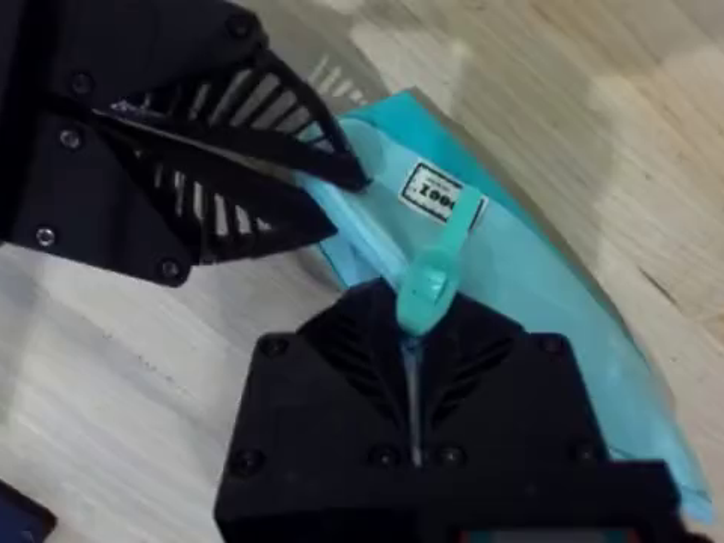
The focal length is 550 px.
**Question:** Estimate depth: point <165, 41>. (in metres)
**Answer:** 0.162 metres

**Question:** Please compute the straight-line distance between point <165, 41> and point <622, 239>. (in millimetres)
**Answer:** 212 millimetres

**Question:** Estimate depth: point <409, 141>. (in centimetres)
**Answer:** 22.1 centimetres

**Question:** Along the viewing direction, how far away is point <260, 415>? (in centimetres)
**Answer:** 14.5 centimetres

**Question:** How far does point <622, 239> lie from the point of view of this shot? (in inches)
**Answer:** 10.2 inches

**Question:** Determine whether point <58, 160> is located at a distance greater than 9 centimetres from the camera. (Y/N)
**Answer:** Y

